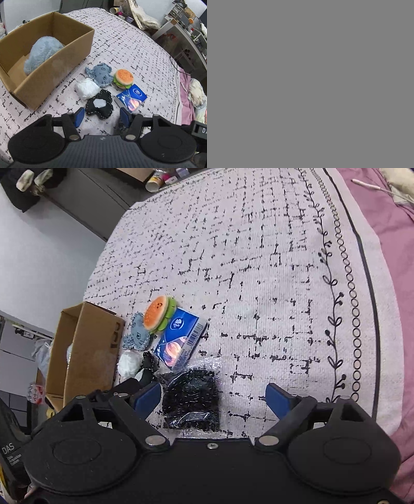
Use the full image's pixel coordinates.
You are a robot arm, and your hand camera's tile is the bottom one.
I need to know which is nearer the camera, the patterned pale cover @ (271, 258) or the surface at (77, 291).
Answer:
the patterned pale cover @ (271, 258)
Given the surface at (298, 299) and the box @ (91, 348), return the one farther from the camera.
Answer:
The box @ (91, 348) lies farther out.
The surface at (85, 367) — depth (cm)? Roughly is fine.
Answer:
About 26 cm.
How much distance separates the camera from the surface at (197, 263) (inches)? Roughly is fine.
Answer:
It's 11 in away.
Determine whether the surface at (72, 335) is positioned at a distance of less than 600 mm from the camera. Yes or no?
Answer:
yes
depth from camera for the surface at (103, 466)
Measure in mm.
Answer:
It's roughly 39 mm from the lens.
